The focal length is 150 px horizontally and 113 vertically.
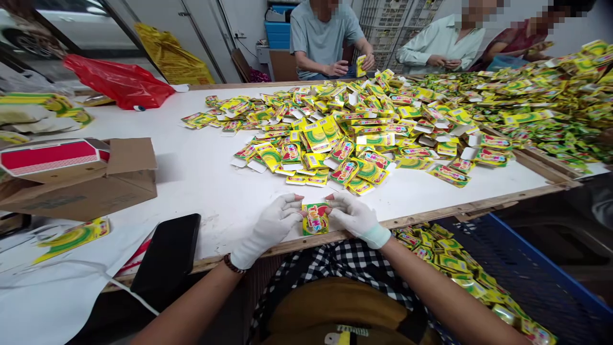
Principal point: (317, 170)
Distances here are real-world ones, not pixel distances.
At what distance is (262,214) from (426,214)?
0.363 metres

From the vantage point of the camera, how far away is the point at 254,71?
1985 millimetres

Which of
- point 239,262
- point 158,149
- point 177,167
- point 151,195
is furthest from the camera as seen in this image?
point 158,149

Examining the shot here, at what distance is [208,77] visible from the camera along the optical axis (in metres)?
1.815

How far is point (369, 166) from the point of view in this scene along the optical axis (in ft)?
1.376

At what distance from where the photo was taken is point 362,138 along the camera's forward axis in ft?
1.520

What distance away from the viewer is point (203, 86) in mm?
913

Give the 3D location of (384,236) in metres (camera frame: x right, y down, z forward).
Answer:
(0.117, 0.152, 0.266)

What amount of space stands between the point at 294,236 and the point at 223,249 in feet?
0.481

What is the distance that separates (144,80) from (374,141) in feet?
3.587

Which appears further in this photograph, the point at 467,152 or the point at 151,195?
the point at 467,152

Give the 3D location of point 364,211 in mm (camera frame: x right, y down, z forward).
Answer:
(91, 103, 296)

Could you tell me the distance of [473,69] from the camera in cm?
145.6

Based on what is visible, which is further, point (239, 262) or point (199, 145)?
point (199, 145)

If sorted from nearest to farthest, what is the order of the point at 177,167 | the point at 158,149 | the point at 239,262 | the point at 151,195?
the point at 239,262
the point at 151,195
the point at 177,167
the point at 158,149

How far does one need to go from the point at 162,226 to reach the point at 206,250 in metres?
0.119

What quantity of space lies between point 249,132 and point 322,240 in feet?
1.837

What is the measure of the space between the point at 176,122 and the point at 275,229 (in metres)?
0.791

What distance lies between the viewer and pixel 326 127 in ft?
1.511

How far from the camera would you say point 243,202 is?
1.279 ft

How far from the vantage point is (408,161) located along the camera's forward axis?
1.517 ft

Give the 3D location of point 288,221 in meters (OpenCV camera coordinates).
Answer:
(-0.054, 0.124, 0.283)

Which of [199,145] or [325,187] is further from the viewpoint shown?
[199,145]
